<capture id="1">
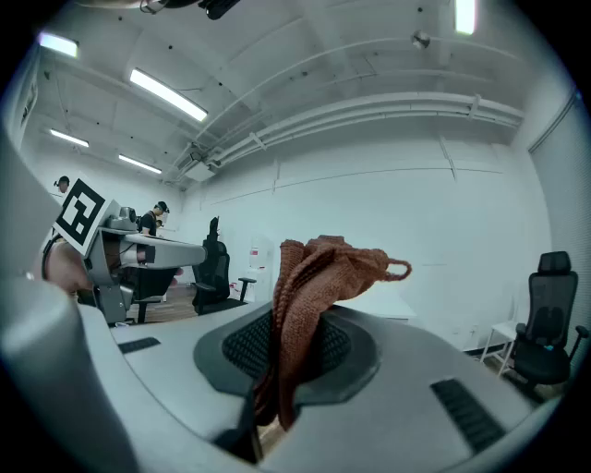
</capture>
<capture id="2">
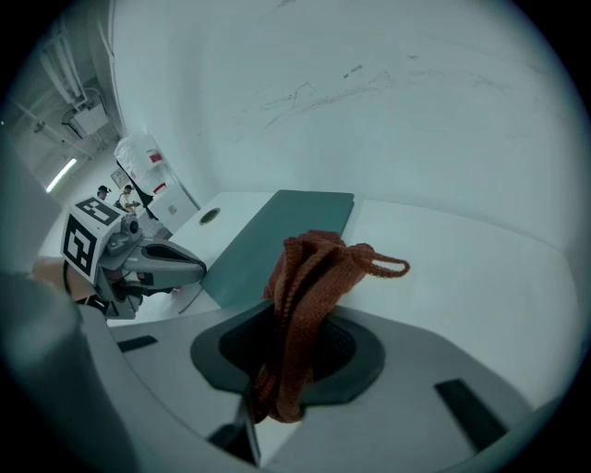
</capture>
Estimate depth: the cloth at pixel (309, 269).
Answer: 0.09 m
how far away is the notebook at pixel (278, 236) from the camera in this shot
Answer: 0.19 m
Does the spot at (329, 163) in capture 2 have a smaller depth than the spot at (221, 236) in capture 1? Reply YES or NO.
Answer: YES
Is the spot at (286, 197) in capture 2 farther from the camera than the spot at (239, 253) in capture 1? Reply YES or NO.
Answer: NO
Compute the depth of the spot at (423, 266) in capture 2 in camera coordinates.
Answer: 0.11 m
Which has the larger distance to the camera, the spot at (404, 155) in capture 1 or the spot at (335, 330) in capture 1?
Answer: the spot at (404, 155) in capture 1
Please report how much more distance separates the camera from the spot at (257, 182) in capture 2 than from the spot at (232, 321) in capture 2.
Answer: 0.27 m
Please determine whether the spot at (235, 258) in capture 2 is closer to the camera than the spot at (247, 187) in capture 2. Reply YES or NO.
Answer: YES
